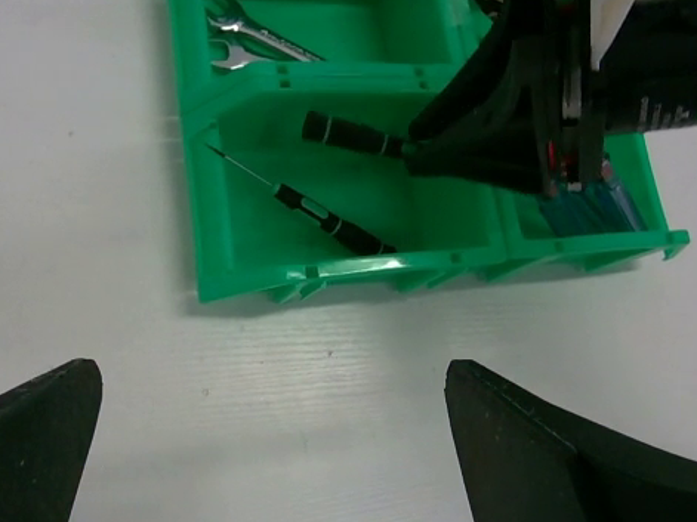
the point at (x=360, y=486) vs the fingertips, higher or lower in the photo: Lower
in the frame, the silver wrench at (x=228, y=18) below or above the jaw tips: Above
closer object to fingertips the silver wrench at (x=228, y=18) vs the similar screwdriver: The similar screwdriver
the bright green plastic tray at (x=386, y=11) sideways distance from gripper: Right 3.0 in
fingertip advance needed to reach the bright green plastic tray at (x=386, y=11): 14.3 in
